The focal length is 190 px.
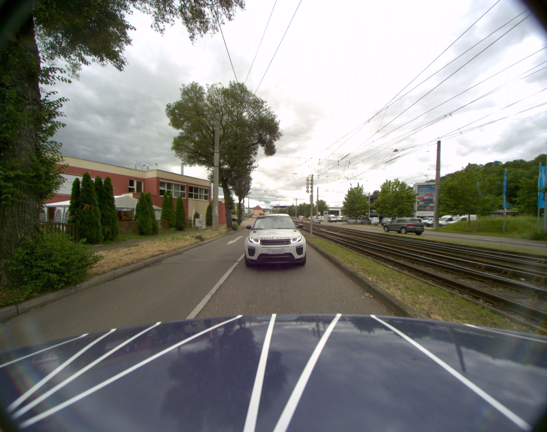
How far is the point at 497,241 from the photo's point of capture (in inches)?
605

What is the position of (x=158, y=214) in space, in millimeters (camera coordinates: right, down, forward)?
(-10784, -376, 17857)

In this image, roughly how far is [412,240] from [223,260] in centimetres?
1335

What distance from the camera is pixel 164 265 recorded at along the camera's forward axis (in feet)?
23.0

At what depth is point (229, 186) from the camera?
20.6m

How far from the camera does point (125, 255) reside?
24.3 feet

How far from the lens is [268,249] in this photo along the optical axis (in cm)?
529

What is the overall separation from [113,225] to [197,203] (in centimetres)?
1826

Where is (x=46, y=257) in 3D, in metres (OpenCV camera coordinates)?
(-4.59, 0.80, 3.88)

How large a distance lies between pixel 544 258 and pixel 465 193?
690 inches

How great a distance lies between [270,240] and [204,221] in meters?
18.6

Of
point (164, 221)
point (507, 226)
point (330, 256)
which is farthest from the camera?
point (507, 226)

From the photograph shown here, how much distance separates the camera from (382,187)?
34.6 metres

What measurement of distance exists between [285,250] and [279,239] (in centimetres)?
39

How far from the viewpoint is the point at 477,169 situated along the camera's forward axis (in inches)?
838

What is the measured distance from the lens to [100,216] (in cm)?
997

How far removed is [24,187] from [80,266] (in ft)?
6.20

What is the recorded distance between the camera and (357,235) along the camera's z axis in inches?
656

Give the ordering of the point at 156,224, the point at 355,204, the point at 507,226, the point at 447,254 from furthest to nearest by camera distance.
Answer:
the point at 355,204 → the point at 507,226 → the point at 156,224 → the point at 447,254

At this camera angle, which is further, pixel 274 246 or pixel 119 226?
pixel 119 226

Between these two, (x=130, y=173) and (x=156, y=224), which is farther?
(x=130, y=173)

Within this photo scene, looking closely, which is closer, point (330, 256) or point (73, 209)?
point (330, 256)

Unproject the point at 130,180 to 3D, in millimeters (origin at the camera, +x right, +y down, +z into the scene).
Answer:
(-17211, -4516, 22977)
